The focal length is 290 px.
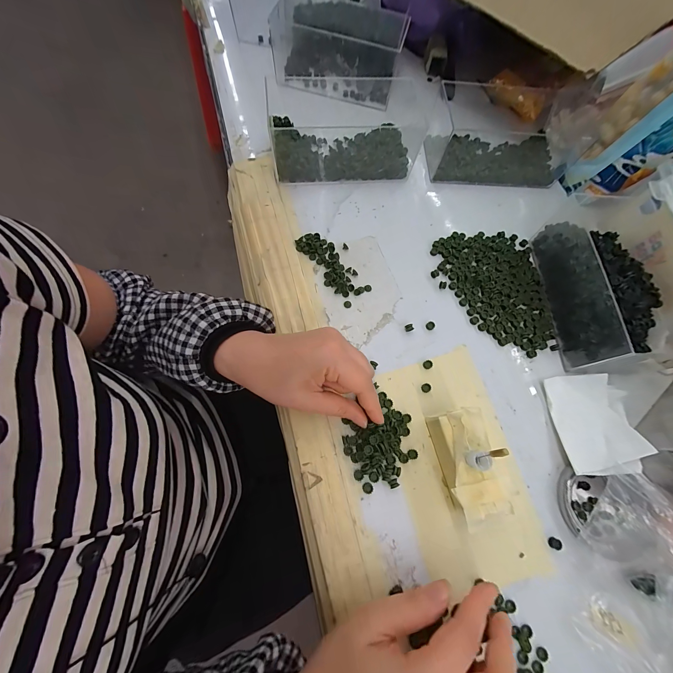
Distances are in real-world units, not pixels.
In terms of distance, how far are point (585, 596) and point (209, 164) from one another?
1.642 m

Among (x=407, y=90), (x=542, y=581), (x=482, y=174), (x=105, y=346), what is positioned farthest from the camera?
(x=407, y=90)

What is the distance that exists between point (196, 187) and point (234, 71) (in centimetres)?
109.2

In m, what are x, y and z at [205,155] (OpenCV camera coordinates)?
(-0.578, -0.797, 1.267)

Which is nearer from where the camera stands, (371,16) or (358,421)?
(358,421)

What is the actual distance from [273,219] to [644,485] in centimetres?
43.8

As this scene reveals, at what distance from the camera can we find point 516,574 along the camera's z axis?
0.781ft

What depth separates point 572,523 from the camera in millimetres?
252

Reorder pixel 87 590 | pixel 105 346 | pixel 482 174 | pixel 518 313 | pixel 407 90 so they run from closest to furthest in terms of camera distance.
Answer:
1. pixel 87 590
2. pixel 105 346
3. pixel 518 313
4. pixel 482 174
5. pixel 407 90

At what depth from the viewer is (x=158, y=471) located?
22.3 centimetres

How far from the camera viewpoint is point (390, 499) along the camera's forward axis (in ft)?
0.819

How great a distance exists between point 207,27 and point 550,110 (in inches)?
21.66

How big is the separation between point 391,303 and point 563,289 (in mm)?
184

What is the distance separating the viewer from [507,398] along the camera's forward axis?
0.952 ft

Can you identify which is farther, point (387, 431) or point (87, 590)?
point (387, 431)

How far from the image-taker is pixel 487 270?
335 mm

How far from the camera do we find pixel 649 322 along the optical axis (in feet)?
0.938

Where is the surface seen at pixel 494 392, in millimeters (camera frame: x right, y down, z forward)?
(161, 57, 292)

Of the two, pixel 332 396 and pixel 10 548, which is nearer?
pixel 10 548

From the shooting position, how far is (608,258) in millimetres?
301

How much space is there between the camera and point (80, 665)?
159 mm

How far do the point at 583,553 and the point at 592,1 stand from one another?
1.361m

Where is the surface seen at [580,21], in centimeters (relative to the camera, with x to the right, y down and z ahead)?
(73.5, -94.9, 86.6)
